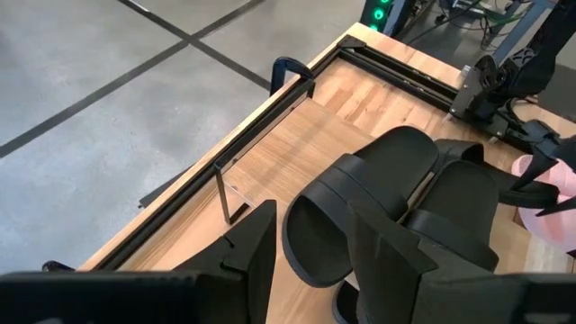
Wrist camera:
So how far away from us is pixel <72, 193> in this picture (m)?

1.41

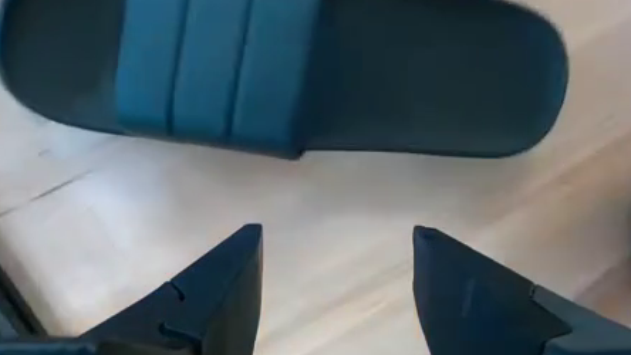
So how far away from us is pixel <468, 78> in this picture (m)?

0.23

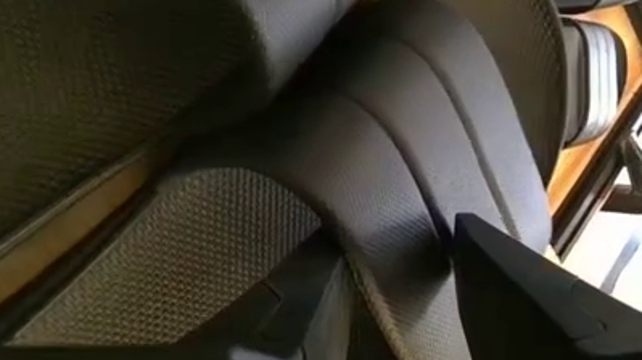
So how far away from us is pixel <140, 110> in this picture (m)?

0.10

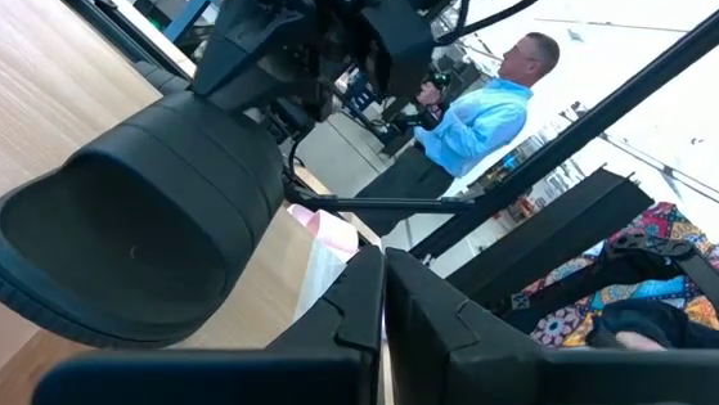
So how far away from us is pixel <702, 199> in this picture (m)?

3.24

